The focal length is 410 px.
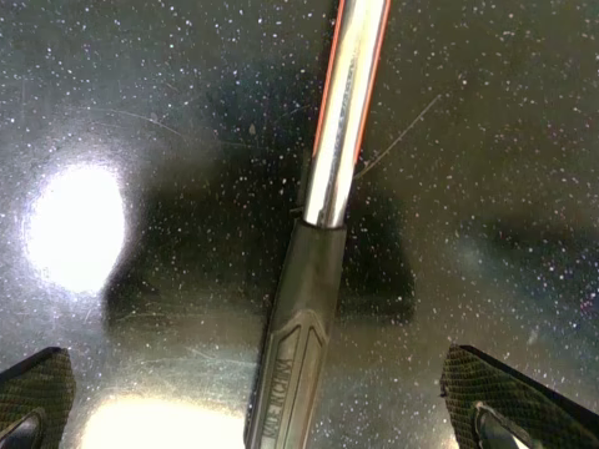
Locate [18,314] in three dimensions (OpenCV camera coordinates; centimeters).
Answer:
(-7.6, 2.4, 10.2)

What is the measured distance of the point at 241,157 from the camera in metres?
0.099

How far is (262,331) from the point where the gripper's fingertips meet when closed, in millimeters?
12

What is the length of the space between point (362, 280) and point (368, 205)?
2.0 centimetres

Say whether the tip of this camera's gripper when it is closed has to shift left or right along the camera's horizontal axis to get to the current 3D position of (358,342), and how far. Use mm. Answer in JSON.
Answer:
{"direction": "right", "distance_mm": 26}

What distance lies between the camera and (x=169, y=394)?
112 mm

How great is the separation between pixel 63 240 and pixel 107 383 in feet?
0.140

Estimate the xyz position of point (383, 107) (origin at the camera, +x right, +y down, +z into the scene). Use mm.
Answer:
(20, -28, 100)

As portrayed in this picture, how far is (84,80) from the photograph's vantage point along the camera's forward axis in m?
0.091

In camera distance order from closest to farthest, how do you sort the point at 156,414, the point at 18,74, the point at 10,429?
the point at 10,429, the point at 18,74, the point at 156,414

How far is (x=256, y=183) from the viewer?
101 mm

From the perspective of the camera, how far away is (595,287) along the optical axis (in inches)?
4.61

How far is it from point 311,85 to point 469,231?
0.055 meters

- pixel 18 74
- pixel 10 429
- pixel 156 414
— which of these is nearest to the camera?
pixel 10 429

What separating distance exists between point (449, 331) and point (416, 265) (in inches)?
0.87

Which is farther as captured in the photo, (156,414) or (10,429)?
(156,414)

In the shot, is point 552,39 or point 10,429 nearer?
point 10,429

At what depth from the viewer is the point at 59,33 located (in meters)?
0.089

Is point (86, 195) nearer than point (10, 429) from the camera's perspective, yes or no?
No

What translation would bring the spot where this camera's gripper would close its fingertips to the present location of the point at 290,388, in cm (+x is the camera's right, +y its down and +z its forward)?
(0.7, 1.1, 0.6)

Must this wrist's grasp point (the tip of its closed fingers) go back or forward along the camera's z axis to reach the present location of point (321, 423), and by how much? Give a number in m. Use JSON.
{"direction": "forward", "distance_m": 0.021}

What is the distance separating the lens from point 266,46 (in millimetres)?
94

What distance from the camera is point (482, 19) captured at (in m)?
0.098

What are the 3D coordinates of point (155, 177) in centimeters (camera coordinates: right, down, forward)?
(-3.6, -1.2, 9.8)

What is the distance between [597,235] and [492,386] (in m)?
0.057

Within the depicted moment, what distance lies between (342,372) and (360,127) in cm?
6.7

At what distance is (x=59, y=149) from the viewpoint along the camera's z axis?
9.4 centimetres
